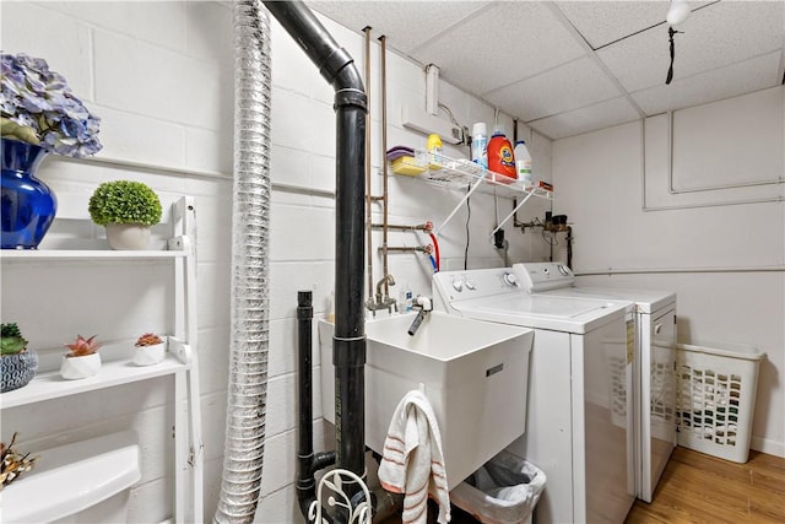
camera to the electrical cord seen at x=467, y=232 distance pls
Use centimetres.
207.5 centimetres.
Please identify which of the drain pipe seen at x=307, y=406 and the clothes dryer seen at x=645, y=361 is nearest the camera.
The drain pipe.
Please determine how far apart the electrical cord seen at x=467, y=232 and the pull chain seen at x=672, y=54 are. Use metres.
1.076 metres.
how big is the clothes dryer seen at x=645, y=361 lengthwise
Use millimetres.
948 millimetres.
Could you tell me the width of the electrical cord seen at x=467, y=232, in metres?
0.009 metres.
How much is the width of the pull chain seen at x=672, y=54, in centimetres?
1.4 centimetres.
